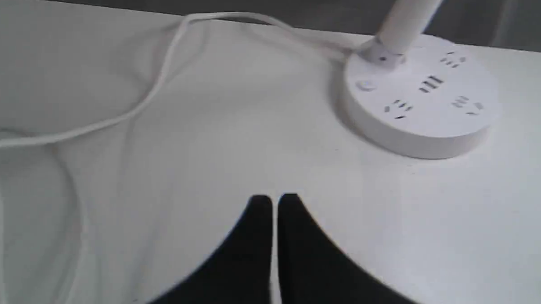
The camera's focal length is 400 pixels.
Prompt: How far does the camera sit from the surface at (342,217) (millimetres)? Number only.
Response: 340

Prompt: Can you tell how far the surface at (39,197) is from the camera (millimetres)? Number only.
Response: 348

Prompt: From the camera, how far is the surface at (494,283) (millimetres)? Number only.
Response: 308

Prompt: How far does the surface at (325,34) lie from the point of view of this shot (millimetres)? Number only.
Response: 482

